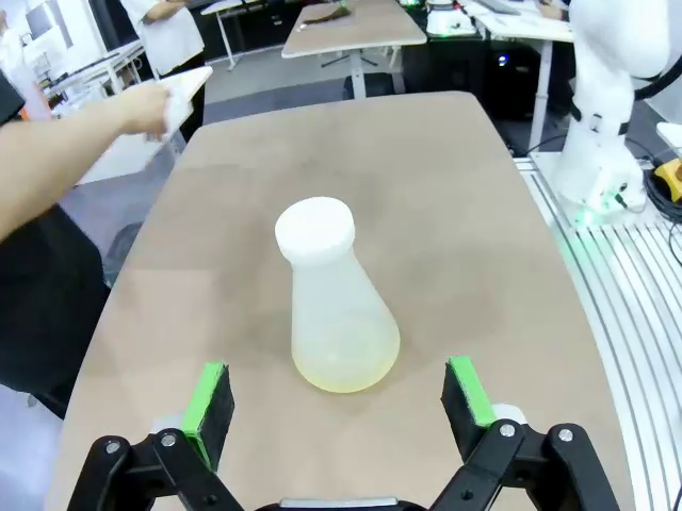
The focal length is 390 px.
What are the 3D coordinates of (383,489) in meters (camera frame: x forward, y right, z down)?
(0.276, 0.035, 0.185)

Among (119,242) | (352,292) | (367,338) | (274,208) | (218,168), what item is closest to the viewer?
(352,292)

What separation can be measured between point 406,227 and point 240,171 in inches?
12.42

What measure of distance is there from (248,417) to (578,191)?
66.7cm

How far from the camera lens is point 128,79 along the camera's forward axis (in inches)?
119.90

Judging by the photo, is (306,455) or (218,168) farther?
(218,168)

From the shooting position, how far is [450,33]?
1399mm

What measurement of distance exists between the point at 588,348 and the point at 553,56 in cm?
217.6

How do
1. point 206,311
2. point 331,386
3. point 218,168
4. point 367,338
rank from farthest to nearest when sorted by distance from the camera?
1. point 218,168
2. point 206,311
3. point 331,386
4. point 367,338

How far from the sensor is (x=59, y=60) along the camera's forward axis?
2770 mm

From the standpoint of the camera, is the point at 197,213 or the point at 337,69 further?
the point at 337,69

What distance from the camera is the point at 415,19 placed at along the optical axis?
169.9 cm

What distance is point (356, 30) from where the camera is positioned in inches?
61.50

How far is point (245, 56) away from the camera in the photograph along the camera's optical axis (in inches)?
159.80

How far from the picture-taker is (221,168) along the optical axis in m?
0.65

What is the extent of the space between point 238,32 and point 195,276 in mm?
4296

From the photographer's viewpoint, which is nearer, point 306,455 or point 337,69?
point 306,455

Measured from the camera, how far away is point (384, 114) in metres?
0.69

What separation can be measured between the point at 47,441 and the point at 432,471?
178.7cm

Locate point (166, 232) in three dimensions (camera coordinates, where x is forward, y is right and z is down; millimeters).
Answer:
(551, -265, -46)

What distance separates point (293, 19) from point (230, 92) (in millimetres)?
1189

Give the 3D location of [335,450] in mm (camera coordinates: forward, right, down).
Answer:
(305, -4, 162)

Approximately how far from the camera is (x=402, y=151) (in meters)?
0.59
